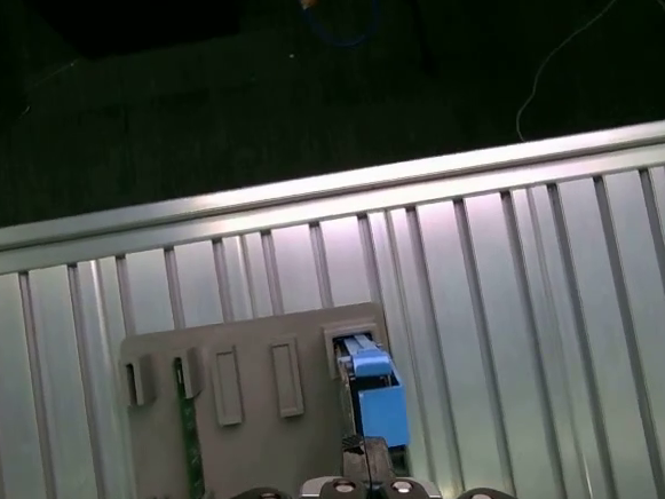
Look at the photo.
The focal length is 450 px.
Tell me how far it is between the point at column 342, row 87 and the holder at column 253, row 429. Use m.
1.016

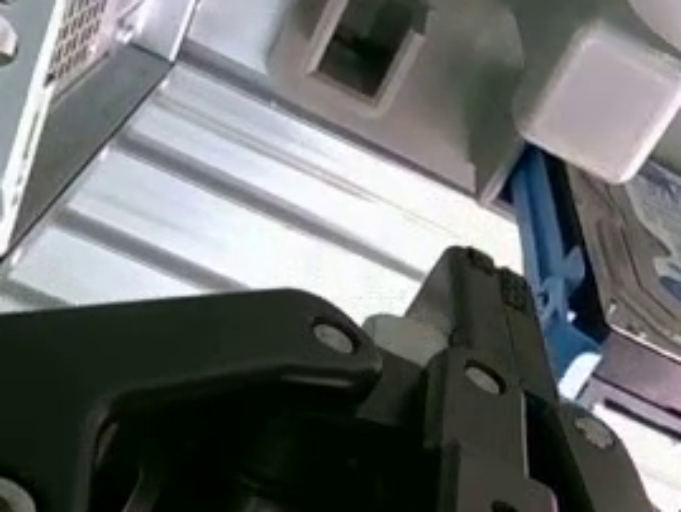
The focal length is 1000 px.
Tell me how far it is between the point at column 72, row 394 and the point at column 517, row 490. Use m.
0.043

